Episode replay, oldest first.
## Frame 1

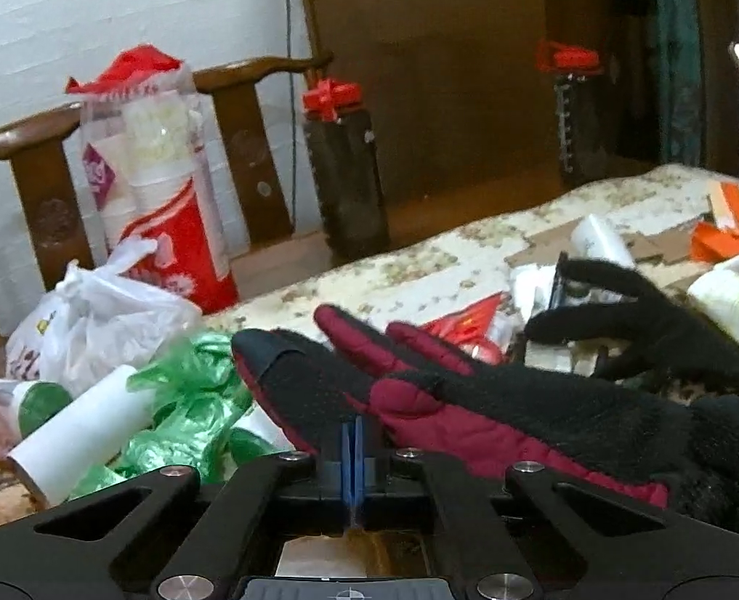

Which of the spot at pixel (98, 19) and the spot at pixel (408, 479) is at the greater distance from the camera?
spot at pixel (98, 19)
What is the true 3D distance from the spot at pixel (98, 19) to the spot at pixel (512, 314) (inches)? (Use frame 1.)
49.4
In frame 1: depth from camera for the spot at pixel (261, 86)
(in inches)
51.9
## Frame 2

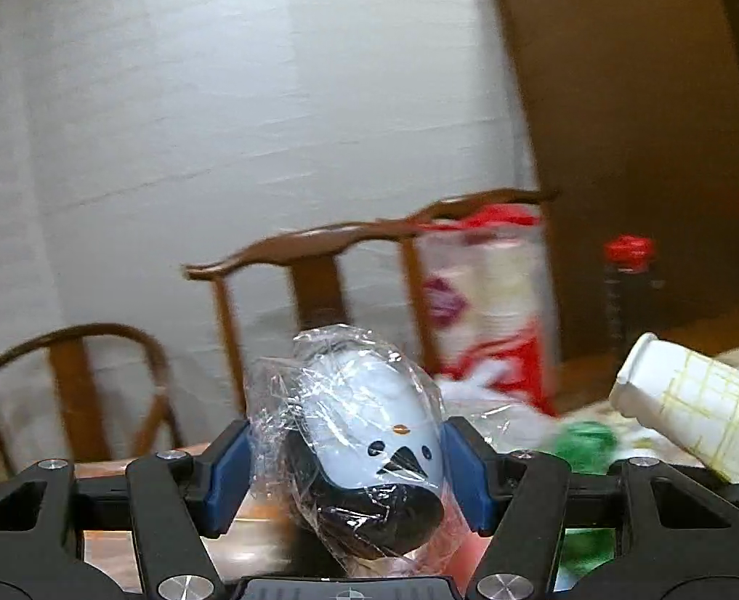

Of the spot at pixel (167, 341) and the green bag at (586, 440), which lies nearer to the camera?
green bag at (586, 440)
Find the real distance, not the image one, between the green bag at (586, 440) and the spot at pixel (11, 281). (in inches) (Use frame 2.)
59.8
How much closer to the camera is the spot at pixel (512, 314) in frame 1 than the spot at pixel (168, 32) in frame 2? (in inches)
36.8
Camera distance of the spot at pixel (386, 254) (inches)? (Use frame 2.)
59.0
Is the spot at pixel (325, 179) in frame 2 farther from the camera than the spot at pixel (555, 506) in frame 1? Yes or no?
Yes
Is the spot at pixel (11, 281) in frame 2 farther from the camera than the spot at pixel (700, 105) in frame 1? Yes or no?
Yes
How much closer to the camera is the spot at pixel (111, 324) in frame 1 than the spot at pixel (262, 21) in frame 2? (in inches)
36.8
